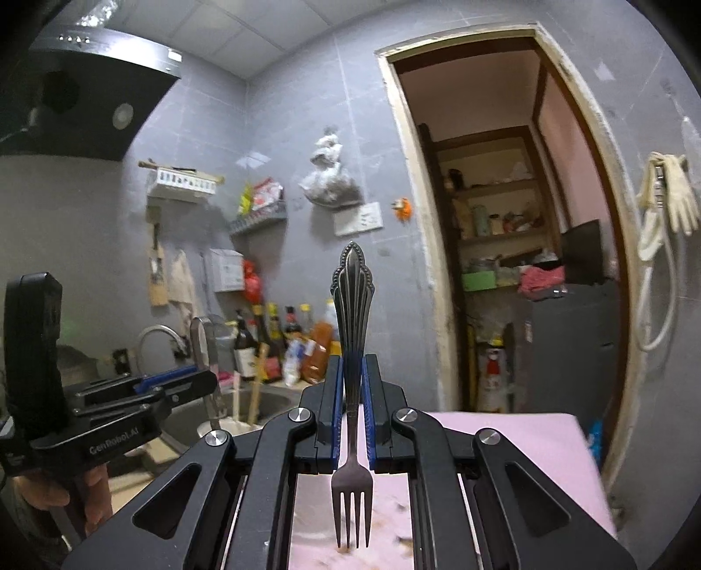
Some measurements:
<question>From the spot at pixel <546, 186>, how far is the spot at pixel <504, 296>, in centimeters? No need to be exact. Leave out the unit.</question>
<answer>91</answer>
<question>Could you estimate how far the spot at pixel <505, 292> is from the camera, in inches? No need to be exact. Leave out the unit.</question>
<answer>69</answer>
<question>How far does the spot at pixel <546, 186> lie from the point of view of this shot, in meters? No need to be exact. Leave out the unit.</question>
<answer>1.46</answer>
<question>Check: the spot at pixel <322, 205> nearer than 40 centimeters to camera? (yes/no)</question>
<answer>no</answer>
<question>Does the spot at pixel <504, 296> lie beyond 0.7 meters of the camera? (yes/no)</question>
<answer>yes</answer>
